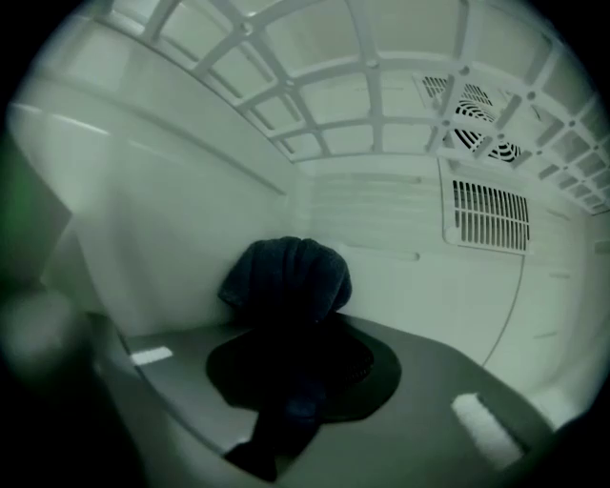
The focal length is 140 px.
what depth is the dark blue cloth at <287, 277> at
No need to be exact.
About 10cm.

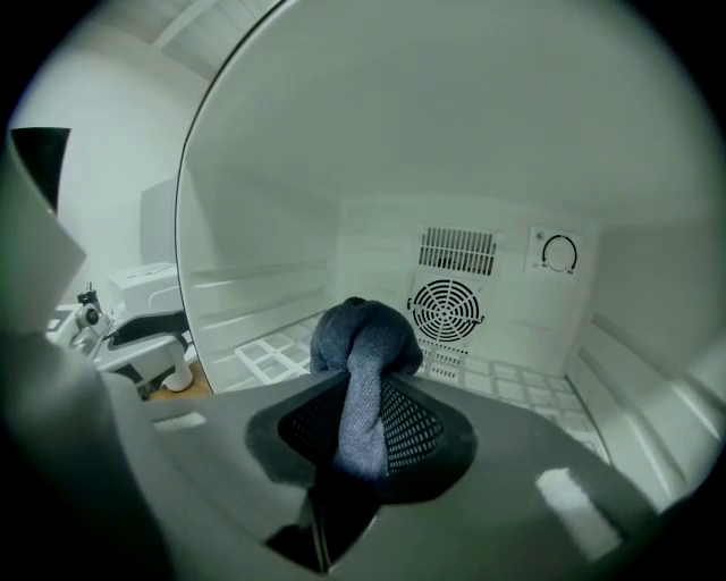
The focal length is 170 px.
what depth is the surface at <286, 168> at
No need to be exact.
About 13cm.

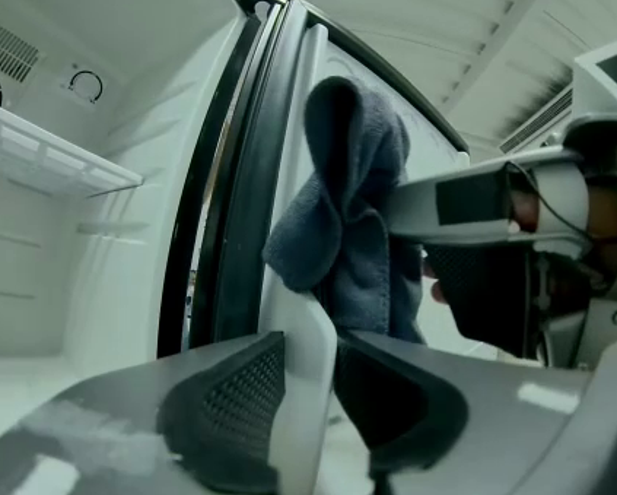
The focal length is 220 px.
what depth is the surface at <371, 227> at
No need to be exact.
About 10cm.

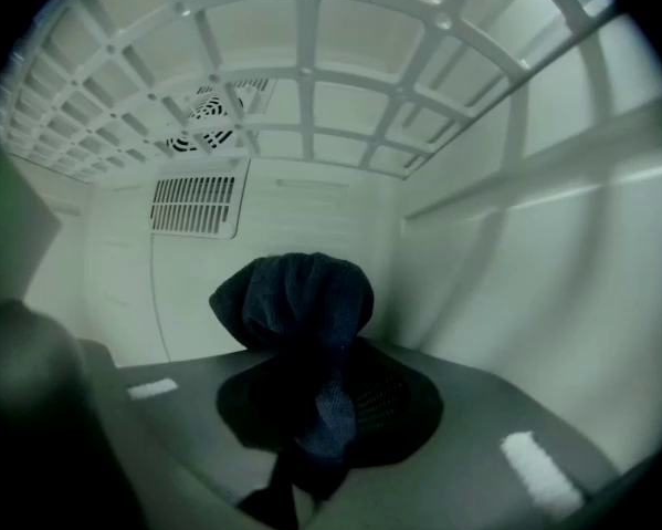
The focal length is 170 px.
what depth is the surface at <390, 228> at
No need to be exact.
About 11cm.

